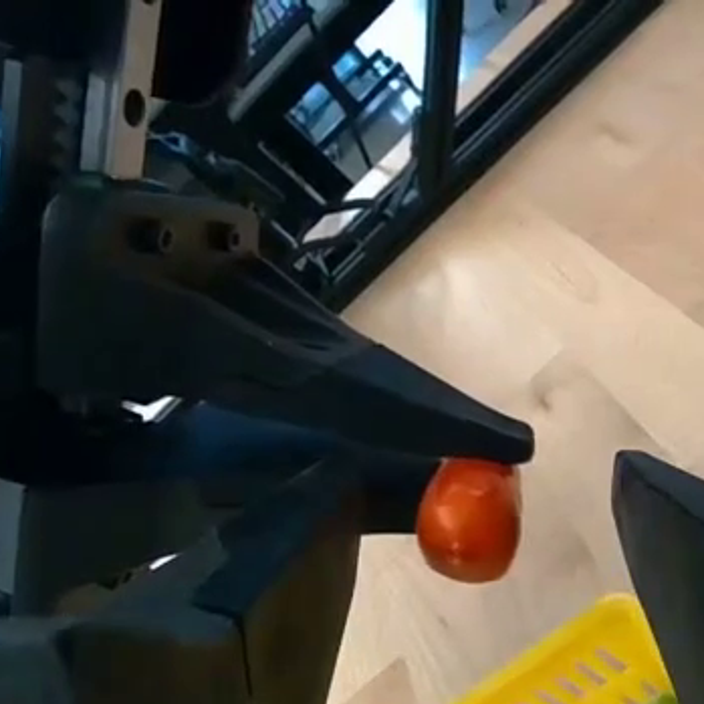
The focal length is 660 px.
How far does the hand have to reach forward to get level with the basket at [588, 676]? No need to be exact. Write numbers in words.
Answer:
Forty-three millimetres
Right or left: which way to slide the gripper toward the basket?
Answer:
Right
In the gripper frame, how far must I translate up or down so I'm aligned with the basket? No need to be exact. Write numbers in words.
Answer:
Down eighty-six millimetres
